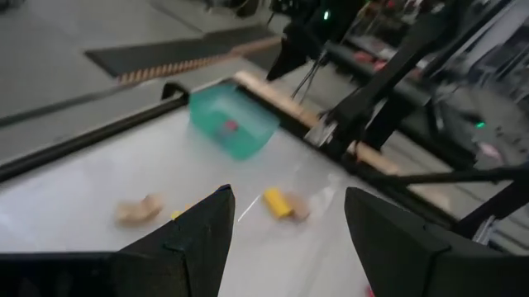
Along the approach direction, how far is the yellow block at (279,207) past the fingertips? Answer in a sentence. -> The approach-axis offset between the TCP and the yellow block at (279,207) is 13.5 in.
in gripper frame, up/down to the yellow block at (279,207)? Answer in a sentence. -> The TCP, moving up or down in the tool frame to center on the yellow block at (279,207), needs to go 8.6 in down.
